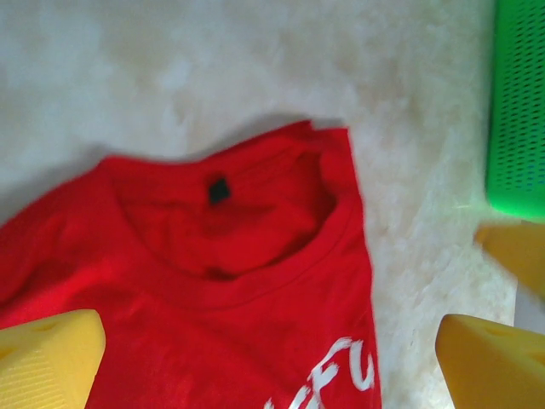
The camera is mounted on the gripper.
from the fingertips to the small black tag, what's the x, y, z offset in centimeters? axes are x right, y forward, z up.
(-3.2, 12.0, 4.4)

